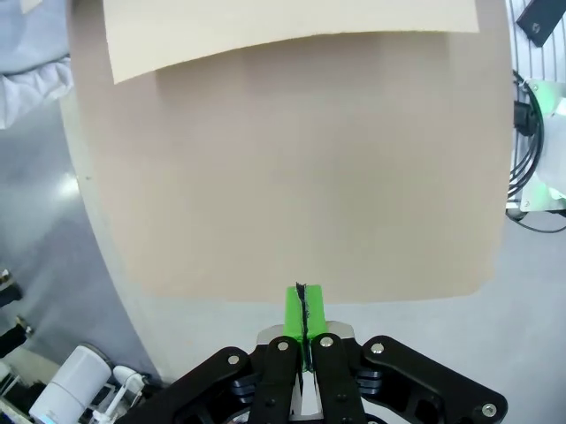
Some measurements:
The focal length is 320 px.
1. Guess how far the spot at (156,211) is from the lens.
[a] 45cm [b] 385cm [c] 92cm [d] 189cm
a
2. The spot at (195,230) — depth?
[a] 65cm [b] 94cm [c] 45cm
c
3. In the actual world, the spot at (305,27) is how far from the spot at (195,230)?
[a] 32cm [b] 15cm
a
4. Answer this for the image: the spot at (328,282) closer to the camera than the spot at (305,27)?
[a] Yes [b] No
b
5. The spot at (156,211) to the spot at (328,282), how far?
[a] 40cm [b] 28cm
b
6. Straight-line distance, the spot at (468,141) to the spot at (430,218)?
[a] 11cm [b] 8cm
a
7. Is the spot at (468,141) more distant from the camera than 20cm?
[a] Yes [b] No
a
